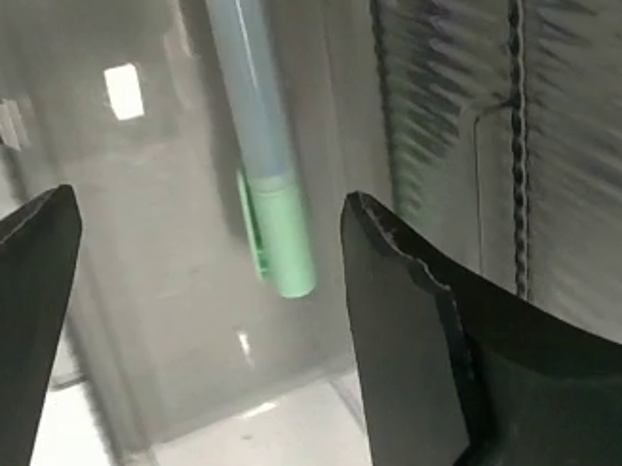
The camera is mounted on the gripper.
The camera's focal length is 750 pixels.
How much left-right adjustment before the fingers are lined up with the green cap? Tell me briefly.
Maybe 2.0 centimeters to the right.
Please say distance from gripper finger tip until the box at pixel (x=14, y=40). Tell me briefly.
Approximately 8.4 centimeters.
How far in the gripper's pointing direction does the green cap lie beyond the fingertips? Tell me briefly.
4.0 centimeters forward.
